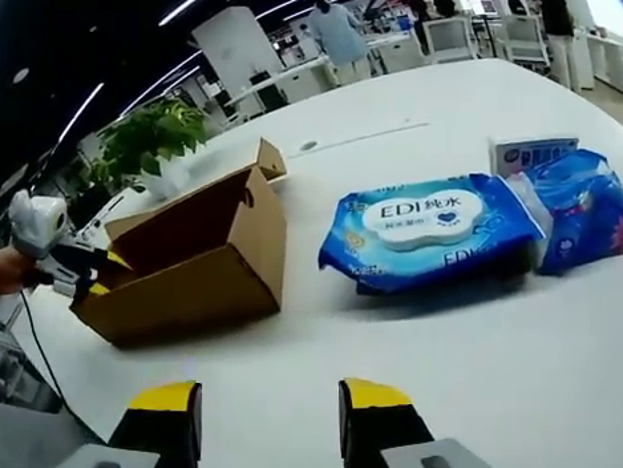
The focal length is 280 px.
(1) What's the spatial distance between point (28, 222) and the open cardboard box at (190, 261)? Answer in a sentence.
Solution: I'd say 9.1 in.
(2) Please report the distance between the lens and the open cardboard box at (190, 261). Answer in a sentence.
Solution: The camera is 8.6 in from the open cardboard box at (190, 261).
(3) What's the distance from my viewpoint to the white bench at (480, 359)? Tell me briefly.
Solution: Somewhere near 6.0 in.
(4) Please verify whether the lens is less than 3 in from the blue wipes pack at (427, 226).
Solution: No
